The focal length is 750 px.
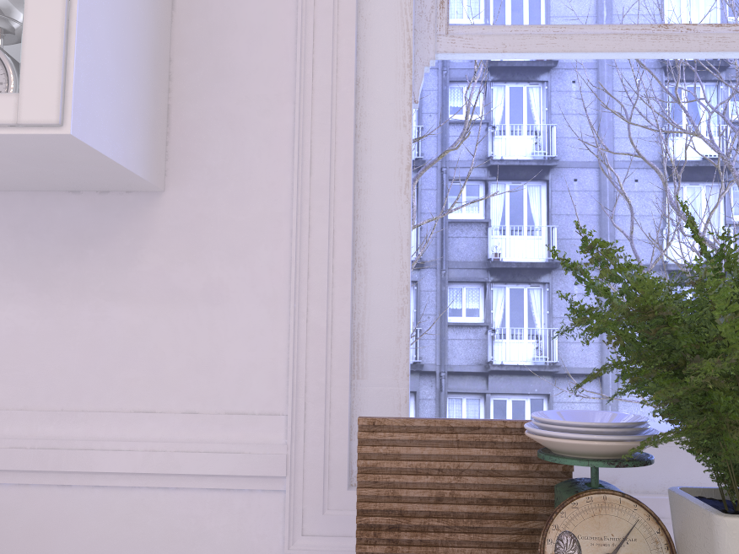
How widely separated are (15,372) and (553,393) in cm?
371

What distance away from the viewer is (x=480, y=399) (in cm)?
462

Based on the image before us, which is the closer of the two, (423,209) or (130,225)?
(130,225)

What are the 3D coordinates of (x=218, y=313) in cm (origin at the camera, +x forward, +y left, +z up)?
(138, 28, -7)

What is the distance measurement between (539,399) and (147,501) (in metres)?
3.57

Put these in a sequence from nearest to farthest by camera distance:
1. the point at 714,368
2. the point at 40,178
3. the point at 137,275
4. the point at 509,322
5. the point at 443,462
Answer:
the point at 714,368 → the point at 443,462 → the point at 40,178 → the point at 137,275 → the point at 509,322

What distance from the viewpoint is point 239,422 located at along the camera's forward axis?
1352 millimetres

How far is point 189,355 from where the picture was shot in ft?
4.51

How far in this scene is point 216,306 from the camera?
4.52ft

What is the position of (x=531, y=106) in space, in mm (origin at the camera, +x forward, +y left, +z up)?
(4765, -1032, 1089)

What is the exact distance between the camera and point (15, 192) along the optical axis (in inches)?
56.0

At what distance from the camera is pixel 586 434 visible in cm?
86

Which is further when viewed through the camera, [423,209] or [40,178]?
[423,209]

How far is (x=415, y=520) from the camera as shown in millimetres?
1016

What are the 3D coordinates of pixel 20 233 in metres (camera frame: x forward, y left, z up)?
(1.41, 0.66, 0.08)

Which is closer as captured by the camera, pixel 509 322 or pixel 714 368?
pixel 714 368

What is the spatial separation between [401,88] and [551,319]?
3.44m

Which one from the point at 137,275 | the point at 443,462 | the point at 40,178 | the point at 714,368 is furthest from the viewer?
the point at 137,275

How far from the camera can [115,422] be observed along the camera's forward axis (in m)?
1.37

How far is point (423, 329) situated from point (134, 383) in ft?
11.1

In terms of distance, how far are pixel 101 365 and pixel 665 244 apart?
402 centimetres

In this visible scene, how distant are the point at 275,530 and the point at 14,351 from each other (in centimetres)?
59

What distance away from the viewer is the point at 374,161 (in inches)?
56.0
